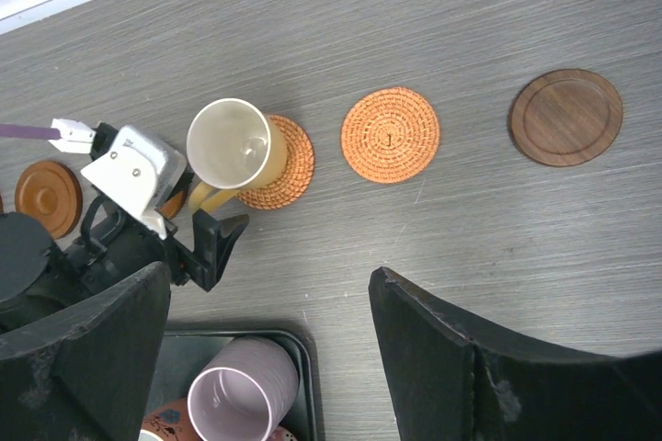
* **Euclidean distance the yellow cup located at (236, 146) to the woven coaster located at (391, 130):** 164 mm.
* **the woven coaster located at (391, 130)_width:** 99 mm.
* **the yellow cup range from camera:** 431 mm.
